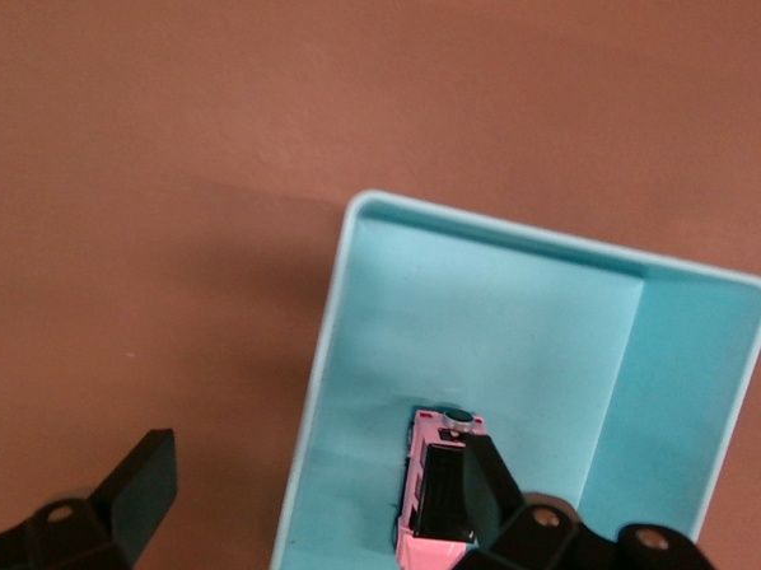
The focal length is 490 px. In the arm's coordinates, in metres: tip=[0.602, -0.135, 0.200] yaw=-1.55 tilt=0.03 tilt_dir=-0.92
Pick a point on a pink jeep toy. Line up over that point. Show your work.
Pink jeep toy: at (425, 462)
Where the gripper would land: (330, 358)
Error right in the image ≈ 0.060 m
Error up in the image ≈ -0.084 m
Image right, in the arm's axes = (cos(yaw), sin(yaw)) = (cos(-1.55), sin(-1.55)) = (0.021, -1.000)
Image up, in the arm's axes = (-sin(yaw), cos(yaw)) = (1.000, 0.021)
Move = error right · image right + error up · image up = 0.060 · (0.021, -1.000) + (-0.084) · (1.000, 0.021) = (-0.083, -0.062) m
Goal = tip + move = (0.602, -0.135) + (-0.083, -0.062) = (0.519, -0.197) m
Distance to move = √((-0.083)² + (-0.062)²) = 0.104 m
Lined up before moving (within 0.02 m)? 0.104 ≥ 0.02, so no
